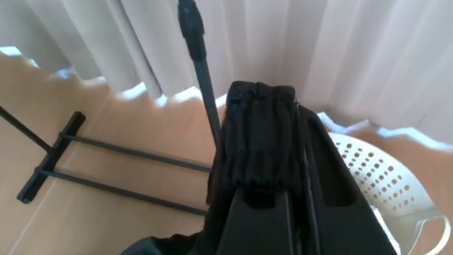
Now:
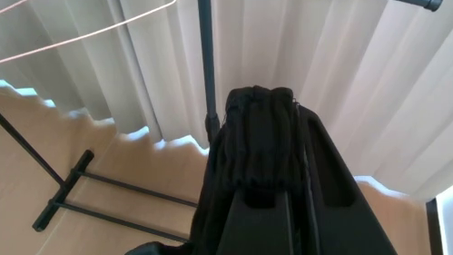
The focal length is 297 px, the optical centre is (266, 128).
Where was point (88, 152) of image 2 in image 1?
[78, 113]
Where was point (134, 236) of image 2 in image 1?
[133, 206]
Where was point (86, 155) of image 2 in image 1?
[76, 117]
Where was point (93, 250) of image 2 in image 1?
[86, 222]
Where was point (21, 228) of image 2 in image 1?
[5, 200]
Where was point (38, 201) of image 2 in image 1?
[24, 170]
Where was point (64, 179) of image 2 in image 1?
[50, 144]
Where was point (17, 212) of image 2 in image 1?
[2, 183]
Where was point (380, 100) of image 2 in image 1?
[436, 9]
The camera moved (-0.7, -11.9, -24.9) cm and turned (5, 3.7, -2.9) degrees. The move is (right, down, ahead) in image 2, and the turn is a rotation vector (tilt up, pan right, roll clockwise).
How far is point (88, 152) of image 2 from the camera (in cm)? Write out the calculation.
Match in image 1: (78, 113)
Lens distortion: small
Corrected for the turn = (78, 113) rotated by (-5, -3.7, 2.9) degrees = (51, 128)
Disparity in x = 51 - 88 = -37 px
Pixels from centre = 51 - 266 = -215 px
Depth = (focal length × move right - pixels from centre × move ahead) / disparity = (297 × (-0.7) - (-215) × (-24.9)) / (-37) = (-207.9 - 5353.5) / (-37) = -5561.4 / (-37) = 150.3 cm
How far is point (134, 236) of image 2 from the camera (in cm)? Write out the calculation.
Match in image 1: (133, 206)
Lens distortion: small
Corrected for the turn = (133, 206) rotated by (-5, -3.7, 2.9) degrees = (100, 230)
Disparity in x = 100 - 134 = -34 px
Pixels from centre = 100 - 266 = -166 px
Depth = (focal length × move right - pixels from centre × move ahead) / disparity = (297 × (-0.7) - (-166) × (-24.9)) / (-34) = (-207.9 - 4133.4) / (-34) = -4341.3 / (-34) = 127.7 cm
